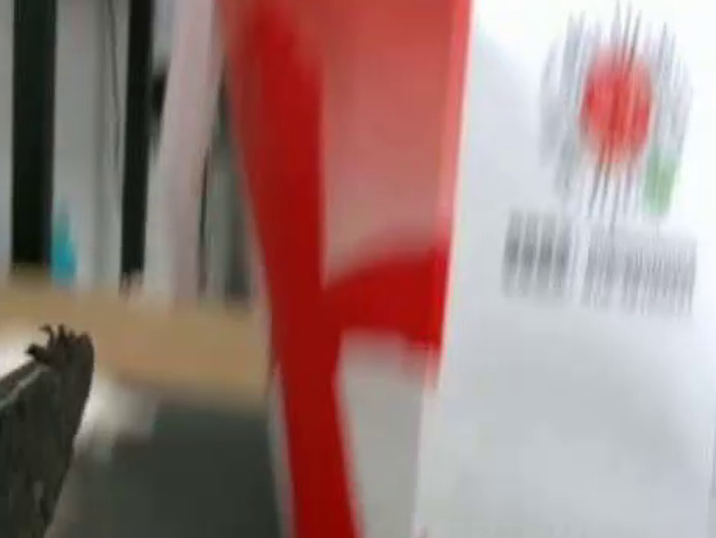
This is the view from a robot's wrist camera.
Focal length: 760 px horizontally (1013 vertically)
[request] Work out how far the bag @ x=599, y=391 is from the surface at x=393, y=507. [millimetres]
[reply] about 73 millimetres
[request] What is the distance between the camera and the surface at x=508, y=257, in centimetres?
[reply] about 24.0 centimetres
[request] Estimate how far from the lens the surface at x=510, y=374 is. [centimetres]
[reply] about 24.3 centimetres
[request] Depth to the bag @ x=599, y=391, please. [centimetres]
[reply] about 24.6 centimetres
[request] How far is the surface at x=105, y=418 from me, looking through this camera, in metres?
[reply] about 0.508 metres
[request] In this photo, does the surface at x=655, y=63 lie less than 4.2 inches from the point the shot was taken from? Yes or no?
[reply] no
